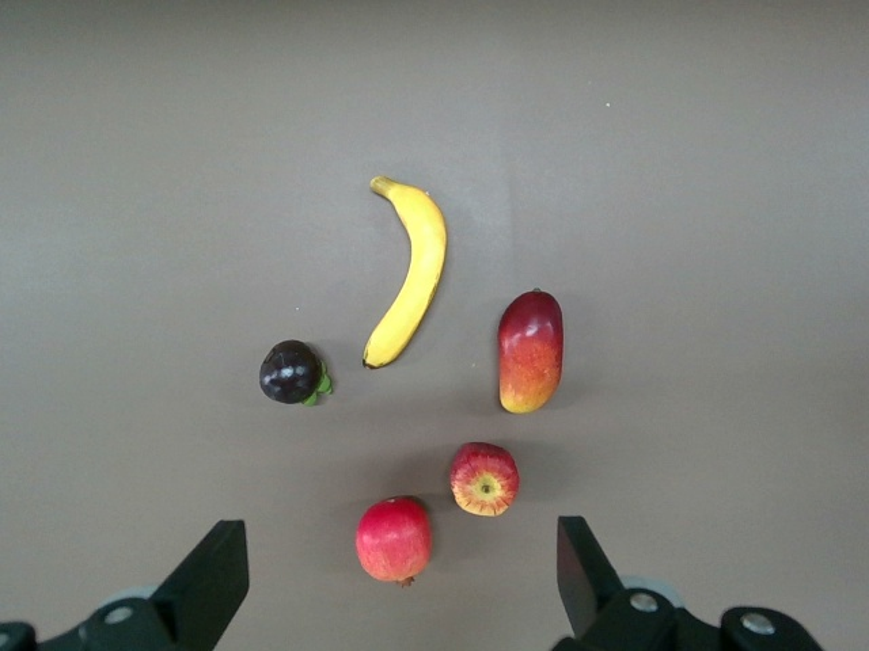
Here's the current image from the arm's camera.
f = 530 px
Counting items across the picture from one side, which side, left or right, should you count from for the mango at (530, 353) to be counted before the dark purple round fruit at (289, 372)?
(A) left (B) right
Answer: (B) right
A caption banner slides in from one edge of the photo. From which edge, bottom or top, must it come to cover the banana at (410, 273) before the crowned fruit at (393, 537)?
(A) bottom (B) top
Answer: (B) top
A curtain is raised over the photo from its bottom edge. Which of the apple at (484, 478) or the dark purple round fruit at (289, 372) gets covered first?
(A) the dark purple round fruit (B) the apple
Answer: (B) the apple
